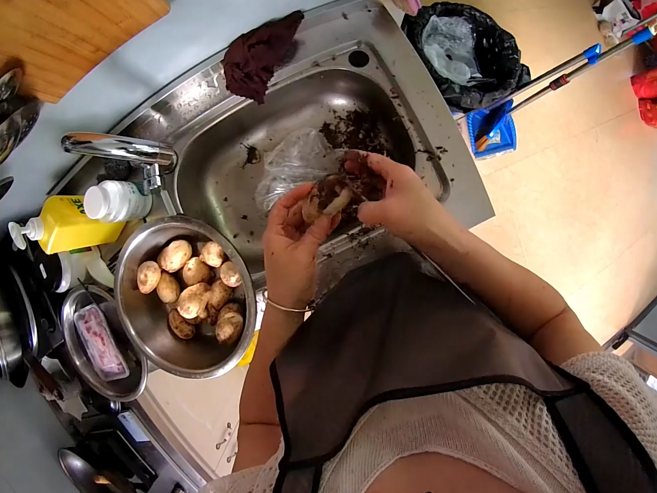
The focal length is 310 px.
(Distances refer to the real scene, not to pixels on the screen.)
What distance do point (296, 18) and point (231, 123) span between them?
0.970 ft

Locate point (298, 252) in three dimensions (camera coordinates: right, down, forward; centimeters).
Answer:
(-3.0, 0.6, 30.7)

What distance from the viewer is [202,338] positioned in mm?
526

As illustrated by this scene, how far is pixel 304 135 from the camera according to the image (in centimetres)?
60.9

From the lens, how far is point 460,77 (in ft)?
2.722

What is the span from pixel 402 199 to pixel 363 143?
1.408 feet

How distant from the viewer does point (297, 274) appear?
308mm

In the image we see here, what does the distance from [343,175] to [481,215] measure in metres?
0.341

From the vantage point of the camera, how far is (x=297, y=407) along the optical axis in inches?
9.35

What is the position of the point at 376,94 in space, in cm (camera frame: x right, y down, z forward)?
(10.4, -34.0, 61.6)

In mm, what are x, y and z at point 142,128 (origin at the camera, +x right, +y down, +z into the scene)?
(-381, -241, 503)

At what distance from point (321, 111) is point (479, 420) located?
0.661 metres

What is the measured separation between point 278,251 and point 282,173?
0.316m

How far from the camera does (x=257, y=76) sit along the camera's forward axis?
1.589ft

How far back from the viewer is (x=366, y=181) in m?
0.324

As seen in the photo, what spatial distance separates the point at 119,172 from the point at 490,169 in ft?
4.475

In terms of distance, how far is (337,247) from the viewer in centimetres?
54.0

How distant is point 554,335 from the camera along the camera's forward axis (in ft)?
0.789
